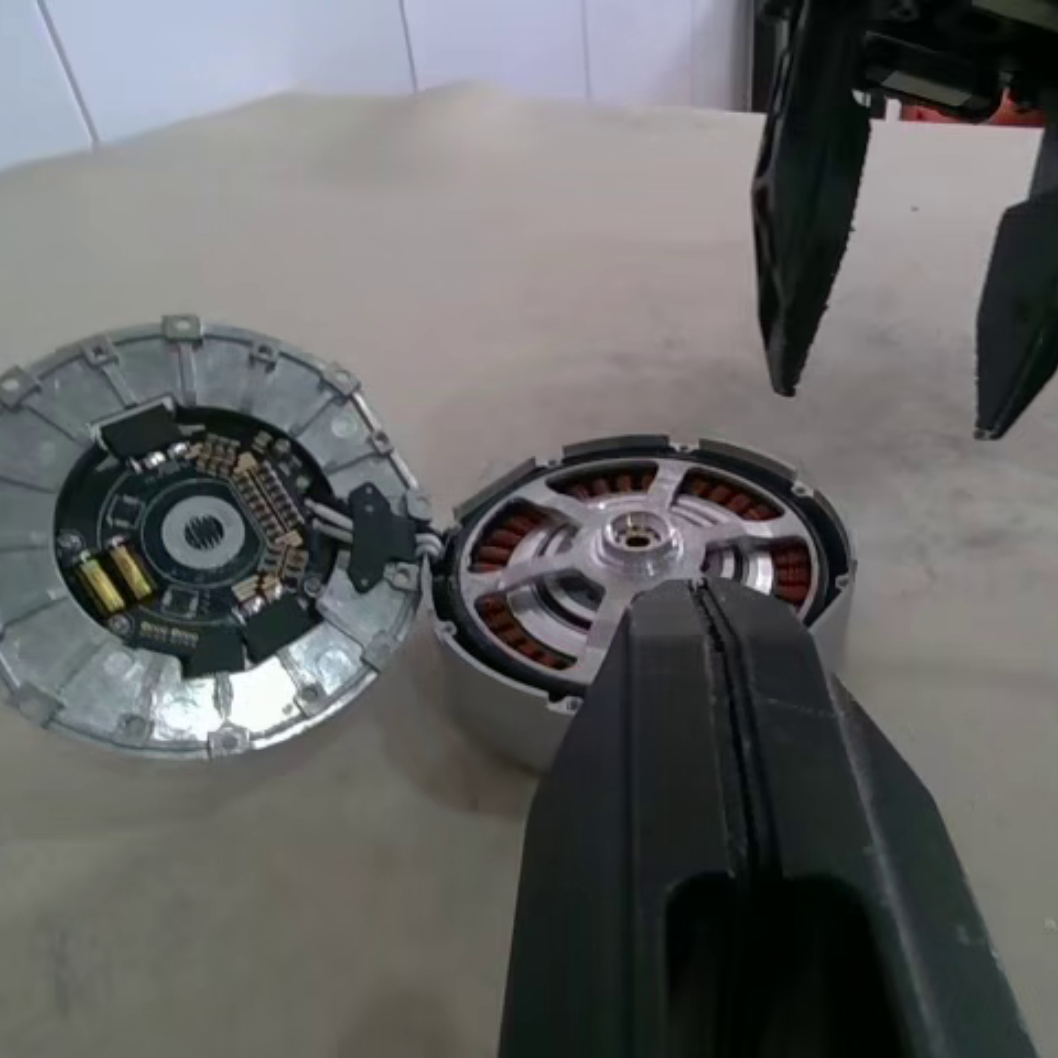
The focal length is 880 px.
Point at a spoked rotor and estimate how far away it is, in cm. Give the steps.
Position in the image: (576, 556)
Edge pixels: (442, 650), (830, 504)
Size in pixels = √((830 - 442)² + (650 - 504)²) = 415 px
True size ≈ 8.7 cm
Distance from the camera = focal length × true size / size in pixels = 880 × 8.7 / 415 = 18.4 cm
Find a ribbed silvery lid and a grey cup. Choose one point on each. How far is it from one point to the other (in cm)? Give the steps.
Ribbed silvery lid: pixel (47, 664), depth ≈ 14.6 cm
Grey cup: pixel (838, 627), depth ≈ 17.1 cm
Gap across the image ≈ 14.0 cm
Depth gap = 17.1 - 14.6 = 2.5 cm
Straight-line distance = √(gap across the image² + depth gap²) = √(14.0² + 2.5²) = 14.2 cm
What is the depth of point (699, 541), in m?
0.180
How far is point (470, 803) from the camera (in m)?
0.163
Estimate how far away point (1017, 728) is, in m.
0.173
